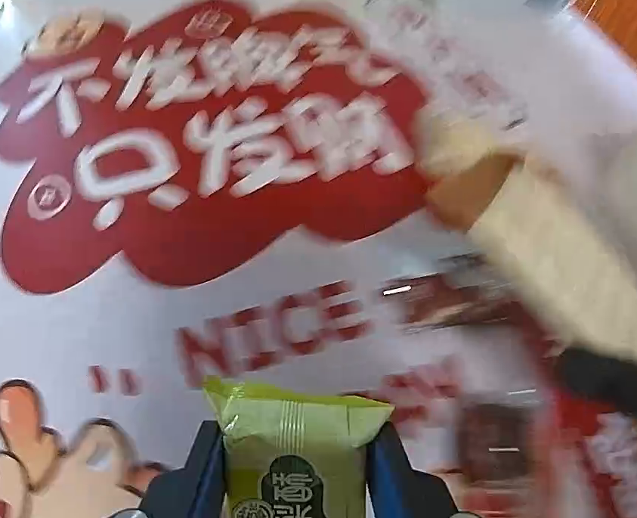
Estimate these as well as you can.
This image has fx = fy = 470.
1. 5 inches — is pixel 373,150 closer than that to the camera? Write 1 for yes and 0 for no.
0
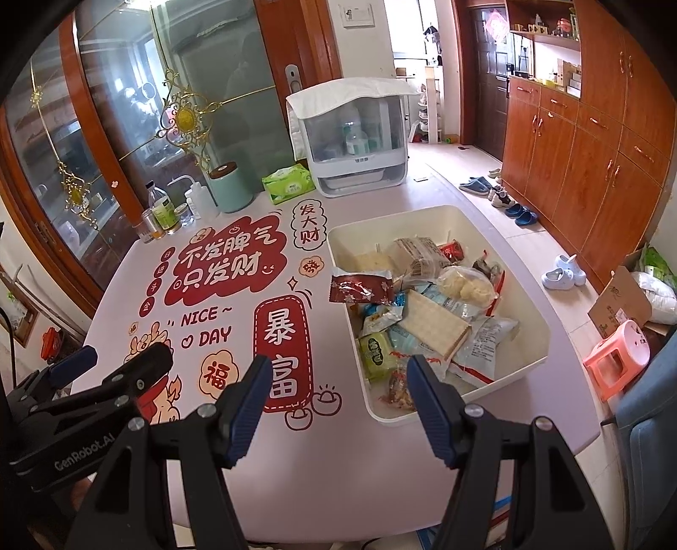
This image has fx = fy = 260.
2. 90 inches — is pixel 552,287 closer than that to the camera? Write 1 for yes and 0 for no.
1
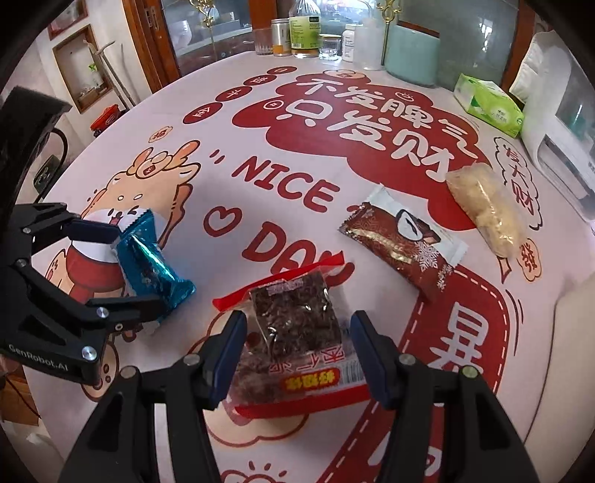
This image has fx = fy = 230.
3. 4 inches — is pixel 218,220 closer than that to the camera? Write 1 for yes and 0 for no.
0
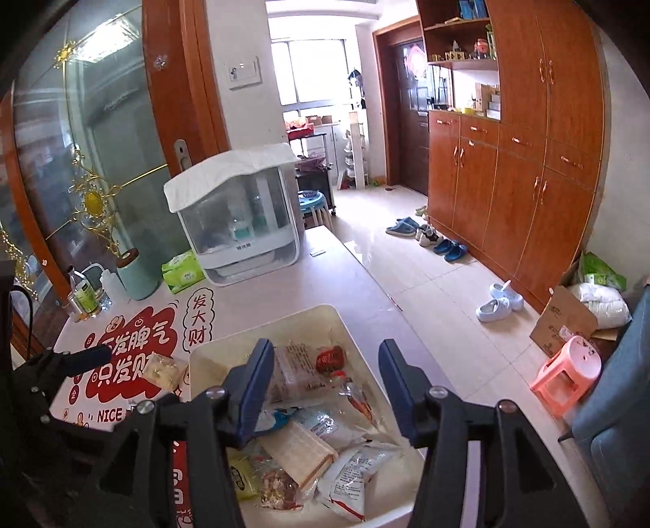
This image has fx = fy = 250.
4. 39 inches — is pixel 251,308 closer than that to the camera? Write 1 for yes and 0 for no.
1
